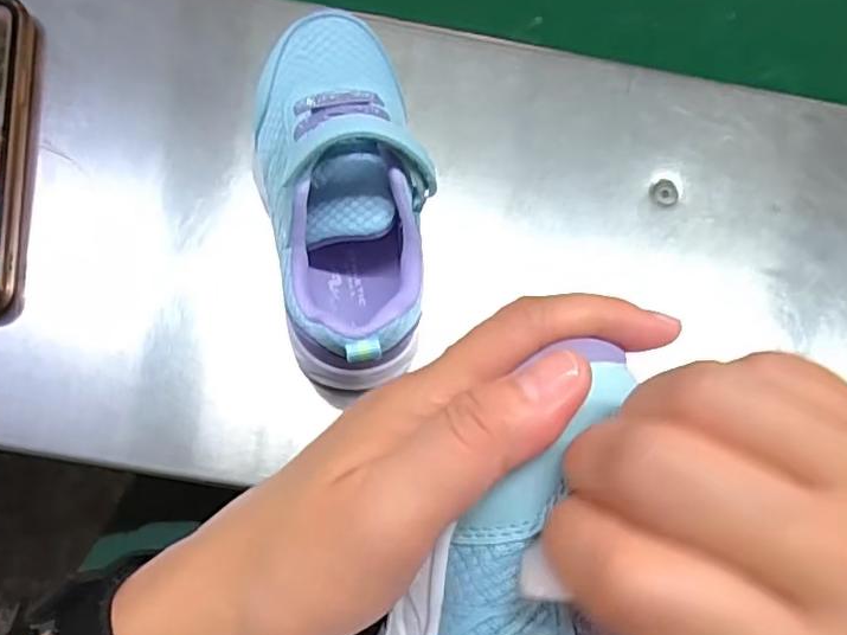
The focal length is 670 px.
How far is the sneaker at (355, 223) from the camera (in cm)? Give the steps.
Edge pixels: (306, 14), (386, 381)
Actual span across the view ≈ 15.8 cm
Apparent span = √((386 − 306)² + (381 − 14)²) = 376 px
Distance = focal length × actual span / apparent span = 670 × 15.8 / 376 = 28.2 cm
